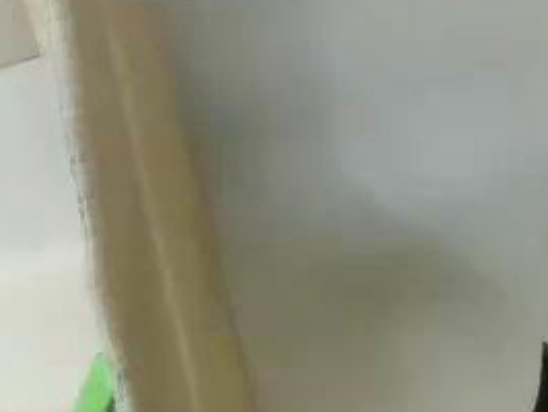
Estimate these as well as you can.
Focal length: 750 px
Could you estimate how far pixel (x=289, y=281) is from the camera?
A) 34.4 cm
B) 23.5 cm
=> A)
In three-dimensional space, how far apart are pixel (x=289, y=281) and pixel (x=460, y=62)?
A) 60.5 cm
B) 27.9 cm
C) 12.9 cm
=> C)
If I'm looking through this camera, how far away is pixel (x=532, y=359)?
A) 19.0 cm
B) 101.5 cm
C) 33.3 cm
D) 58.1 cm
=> C)
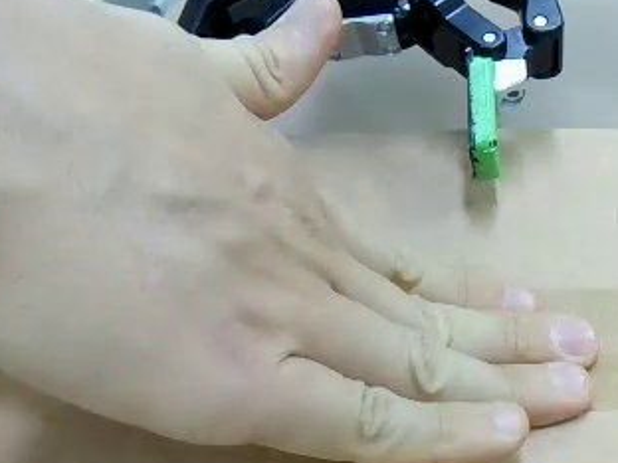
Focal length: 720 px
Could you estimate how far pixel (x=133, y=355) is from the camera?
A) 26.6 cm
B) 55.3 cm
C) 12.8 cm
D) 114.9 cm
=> C)
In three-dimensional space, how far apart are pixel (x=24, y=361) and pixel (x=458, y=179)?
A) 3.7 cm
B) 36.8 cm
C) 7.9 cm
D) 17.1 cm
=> D)
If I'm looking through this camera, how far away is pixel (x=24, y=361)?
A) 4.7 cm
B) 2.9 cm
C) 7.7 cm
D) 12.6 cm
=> D)
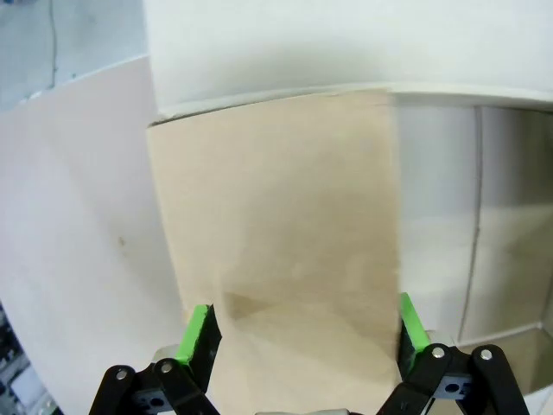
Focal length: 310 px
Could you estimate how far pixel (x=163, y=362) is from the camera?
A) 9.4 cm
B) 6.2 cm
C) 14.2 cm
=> A)
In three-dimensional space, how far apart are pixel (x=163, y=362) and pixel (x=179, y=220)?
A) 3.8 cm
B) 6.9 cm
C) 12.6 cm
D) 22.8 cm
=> B)
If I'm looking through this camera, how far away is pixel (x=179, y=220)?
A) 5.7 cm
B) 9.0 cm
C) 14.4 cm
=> C)
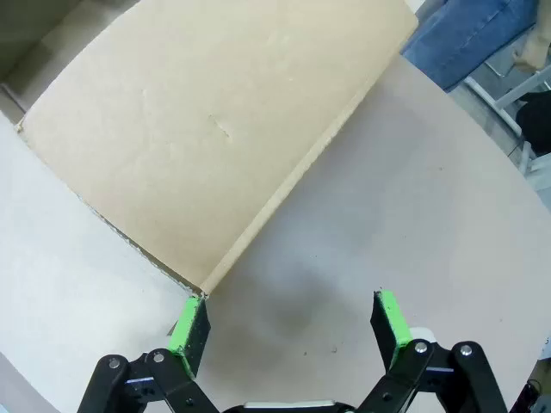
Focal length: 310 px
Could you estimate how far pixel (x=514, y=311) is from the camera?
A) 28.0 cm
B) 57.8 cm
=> A)
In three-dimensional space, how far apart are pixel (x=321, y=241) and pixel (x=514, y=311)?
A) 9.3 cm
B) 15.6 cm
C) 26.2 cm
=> C)
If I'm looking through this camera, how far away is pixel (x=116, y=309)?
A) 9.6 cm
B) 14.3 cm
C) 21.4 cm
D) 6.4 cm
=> B)
